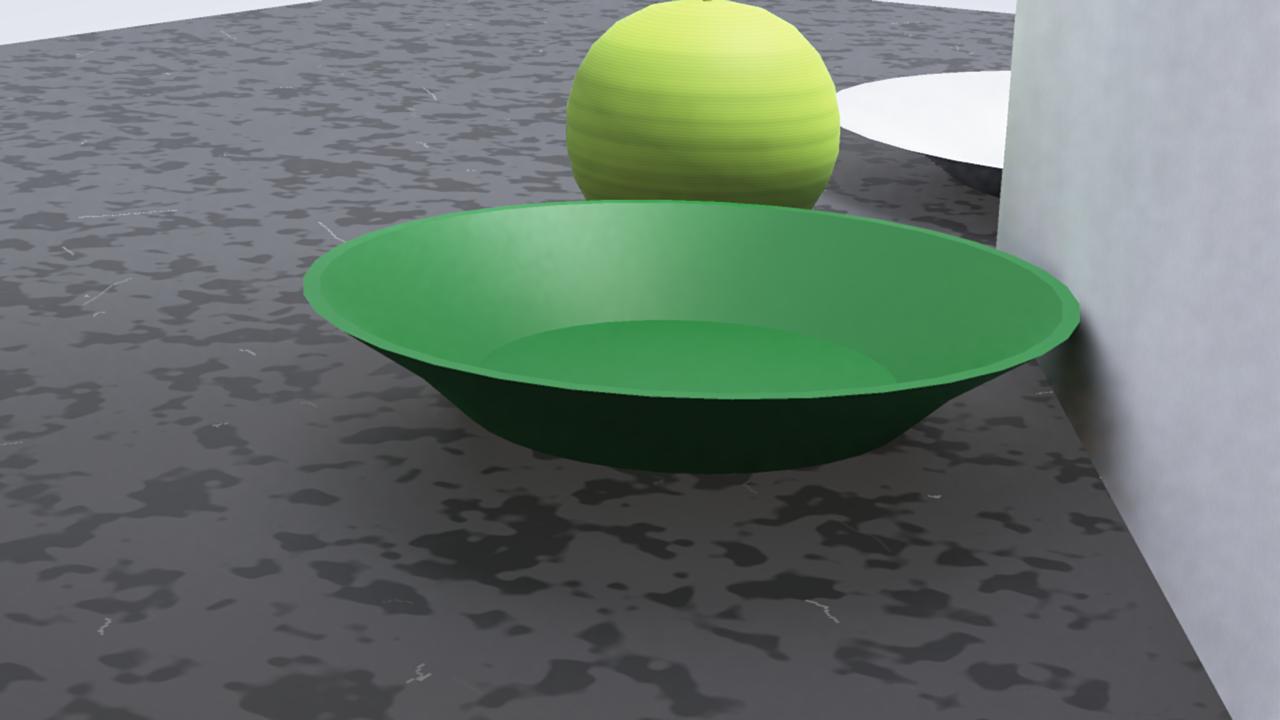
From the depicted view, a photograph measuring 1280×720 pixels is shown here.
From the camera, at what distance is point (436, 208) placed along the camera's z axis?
53.3 cm

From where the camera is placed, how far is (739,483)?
340mm

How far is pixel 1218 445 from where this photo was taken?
0.273m

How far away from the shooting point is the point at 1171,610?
0.967 feet

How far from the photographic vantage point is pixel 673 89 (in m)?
0.457

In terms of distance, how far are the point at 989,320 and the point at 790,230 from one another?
0.063 m

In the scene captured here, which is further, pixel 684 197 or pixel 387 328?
pixel 684 197

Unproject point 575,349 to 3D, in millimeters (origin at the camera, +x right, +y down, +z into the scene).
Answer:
(-13, -2, 398)

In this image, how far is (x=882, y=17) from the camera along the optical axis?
0.949 meters

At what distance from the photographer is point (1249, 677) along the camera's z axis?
0.255 m

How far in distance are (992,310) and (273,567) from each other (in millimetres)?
155

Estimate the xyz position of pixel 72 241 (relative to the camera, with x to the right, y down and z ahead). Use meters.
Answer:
(-0.135, -0.028, 0.487)

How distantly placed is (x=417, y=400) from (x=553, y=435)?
46mm

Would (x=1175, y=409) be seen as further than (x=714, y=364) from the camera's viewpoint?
No

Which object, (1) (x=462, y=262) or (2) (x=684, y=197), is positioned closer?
(1) (x=462, y=262)

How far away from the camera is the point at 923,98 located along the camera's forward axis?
0.643 metres

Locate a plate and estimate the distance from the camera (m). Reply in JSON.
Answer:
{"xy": [690, 326], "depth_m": 0.417}

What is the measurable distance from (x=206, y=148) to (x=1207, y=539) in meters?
0.392
